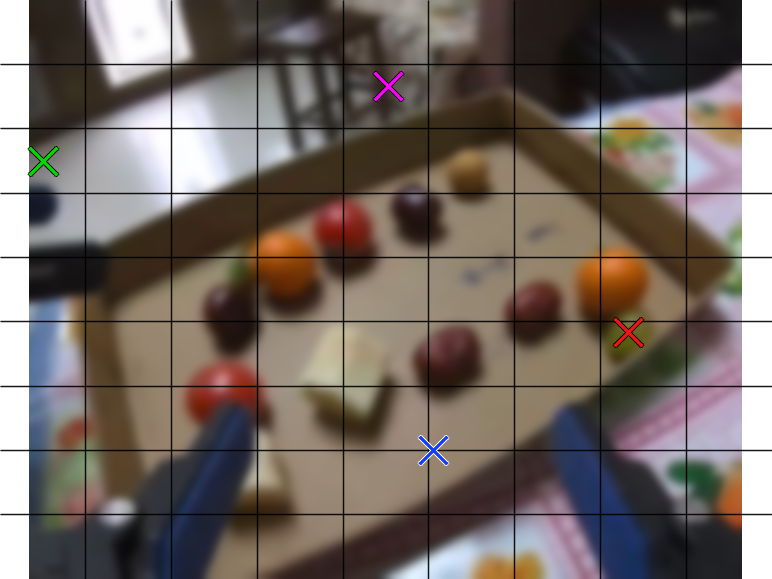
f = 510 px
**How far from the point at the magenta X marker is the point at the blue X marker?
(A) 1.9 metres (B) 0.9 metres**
(A)

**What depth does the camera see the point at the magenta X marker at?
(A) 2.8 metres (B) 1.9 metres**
(B)

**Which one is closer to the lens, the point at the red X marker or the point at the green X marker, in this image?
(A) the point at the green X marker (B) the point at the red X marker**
(B)

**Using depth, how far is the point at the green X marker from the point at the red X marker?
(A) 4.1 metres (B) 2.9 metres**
(B)

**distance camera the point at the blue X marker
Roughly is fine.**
0.2 metres.

